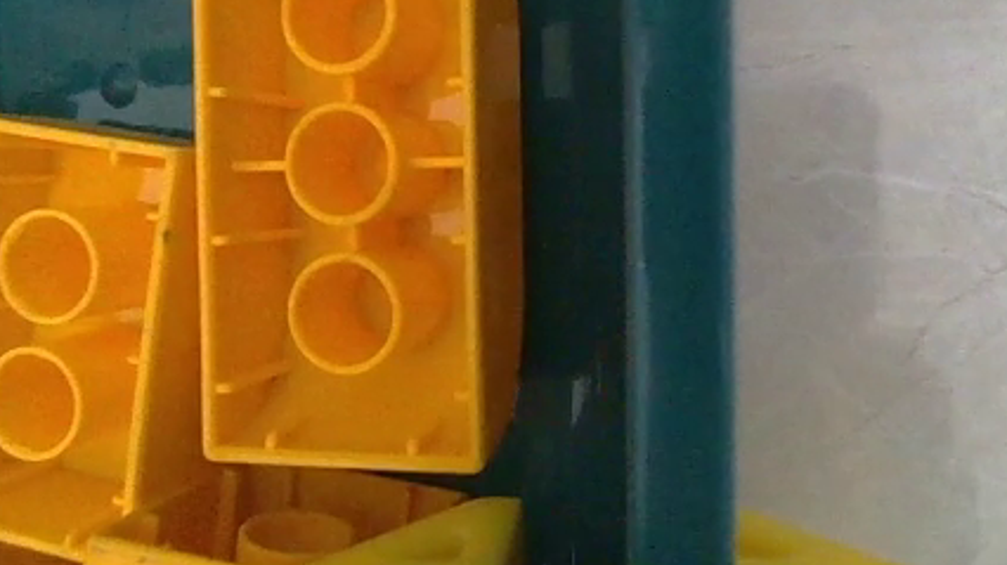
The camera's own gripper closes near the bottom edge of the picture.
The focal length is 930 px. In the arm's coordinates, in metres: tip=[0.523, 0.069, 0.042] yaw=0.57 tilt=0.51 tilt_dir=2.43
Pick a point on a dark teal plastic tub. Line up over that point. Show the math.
Dark teal plastic tub: at (665, 100)
Spot straight below the gripper: (605, 516)
Error right in the picture ≈ 0.011 m
Error up in the picture ≈ 0.039 m
Picture right, in the arm's axes = (cos(yaw), sin(yaw)) = (cos(0.57), sin(0.57)) = (0.842, 0.540)
Picture up, in the arm's axes = (-sin(yaw), cos(yaw)) = (-0.540, 0.842)
Move = error right · picture right + error up · picture up = 0.011 · (0.842, 0.540) + 0.039 · (-0.540, 0.842) = (-0.012, 0.039) m
Target = tip + move = (0.523, 0.069) + (-0.012, 0.039) = (0.511, 0.108) m
Length of the move = √((-0.012)² + 0.039²) = 0.041 m
Lined up already (within 0.02 m)? 0.041 ≥ 0.02, so no
